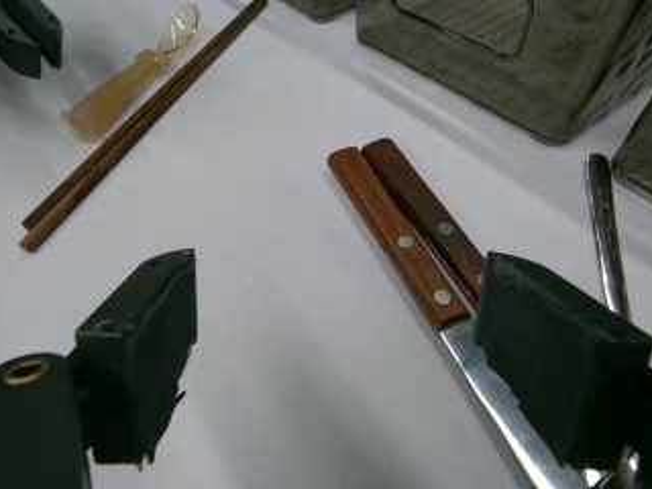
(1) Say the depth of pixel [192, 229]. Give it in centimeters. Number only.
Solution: 19.8
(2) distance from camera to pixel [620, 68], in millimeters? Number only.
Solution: 199
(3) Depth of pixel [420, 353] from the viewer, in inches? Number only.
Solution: 6.2
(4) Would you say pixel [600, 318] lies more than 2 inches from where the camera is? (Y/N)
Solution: Y
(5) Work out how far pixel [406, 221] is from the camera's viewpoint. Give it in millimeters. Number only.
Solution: 183
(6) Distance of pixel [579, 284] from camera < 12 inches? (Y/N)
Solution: Y
